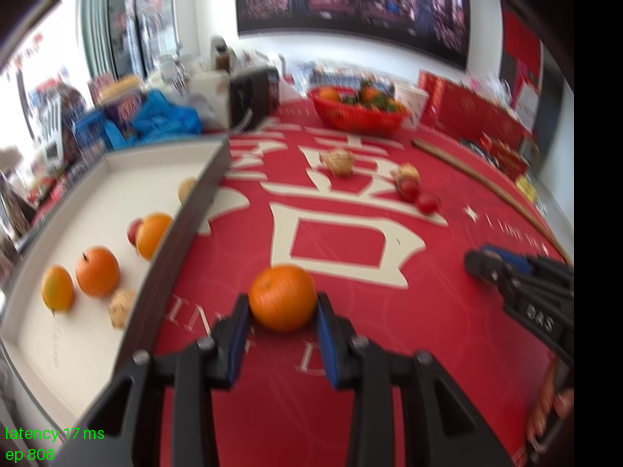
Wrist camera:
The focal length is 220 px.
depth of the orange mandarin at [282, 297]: 0.100 metres
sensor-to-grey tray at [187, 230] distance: 0.148 metres
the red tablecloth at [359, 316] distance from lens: 0.122 metres
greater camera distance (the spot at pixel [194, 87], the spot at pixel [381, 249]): The spot at pixel [194, 87]
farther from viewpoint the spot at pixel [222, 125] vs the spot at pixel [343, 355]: The spot at pixel [222, 125]
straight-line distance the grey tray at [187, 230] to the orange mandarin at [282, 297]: 0.090 metres
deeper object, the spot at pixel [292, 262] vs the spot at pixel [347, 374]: The spot at pixel [292, 262]
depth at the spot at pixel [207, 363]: 0.069 metres
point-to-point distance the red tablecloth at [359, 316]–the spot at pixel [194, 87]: 0.343 metres
